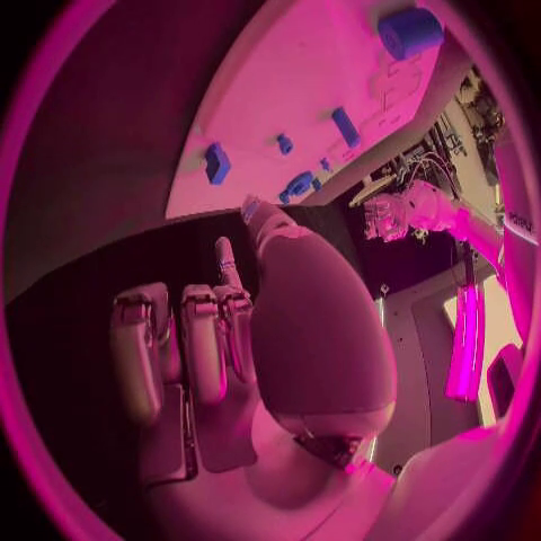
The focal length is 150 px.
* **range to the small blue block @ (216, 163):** 114 mm
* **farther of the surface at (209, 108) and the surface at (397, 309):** The surface at (397, 309)
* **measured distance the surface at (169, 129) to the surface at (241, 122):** 56 mm
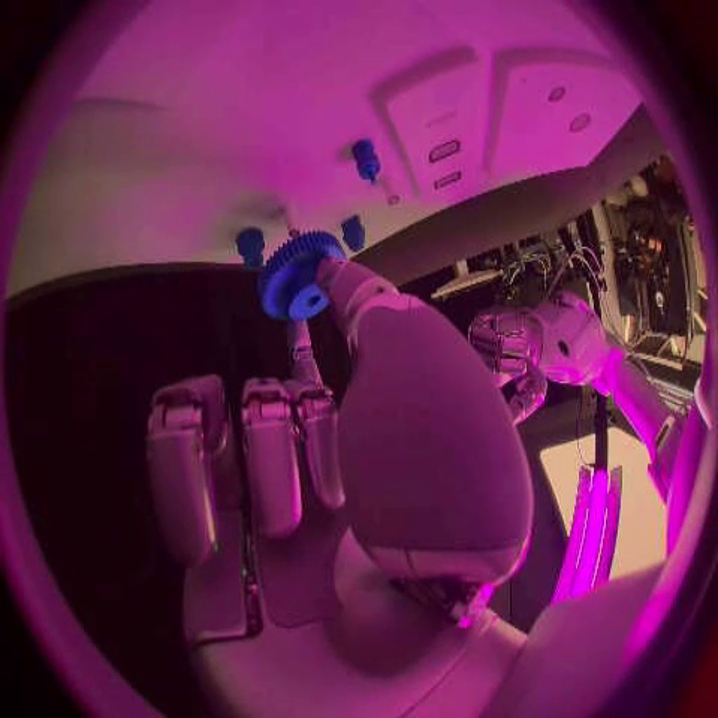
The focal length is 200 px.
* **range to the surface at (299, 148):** 85 mm
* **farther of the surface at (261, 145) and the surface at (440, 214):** The surface at (440, 214)
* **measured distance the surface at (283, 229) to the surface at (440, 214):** 185 mm
